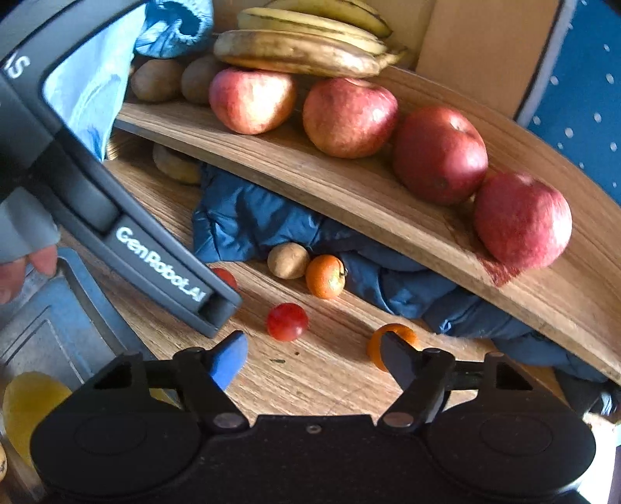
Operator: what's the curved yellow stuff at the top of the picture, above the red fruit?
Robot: that's a bunch of bananas with some brown on the skin.
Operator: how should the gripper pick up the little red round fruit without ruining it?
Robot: squeeze very lightly so it doesn't burst
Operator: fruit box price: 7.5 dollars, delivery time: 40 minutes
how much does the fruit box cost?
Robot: the fruit box costs 7.5 dollars.
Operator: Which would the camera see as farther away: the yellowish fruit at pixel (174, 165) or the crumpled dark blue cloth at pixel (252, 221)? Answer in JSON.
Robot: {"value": "yellowish fruit"}
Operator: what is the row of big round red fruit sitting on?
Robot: a wooden shelf
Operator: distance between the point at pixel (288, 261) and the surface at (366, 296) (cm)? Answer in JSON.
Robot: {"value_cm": 6.2}
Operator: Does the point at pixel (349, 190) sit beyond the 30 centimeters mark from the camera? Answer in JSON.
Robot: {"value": false}
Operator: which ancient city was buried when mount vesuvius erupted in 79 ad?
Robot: pompeii
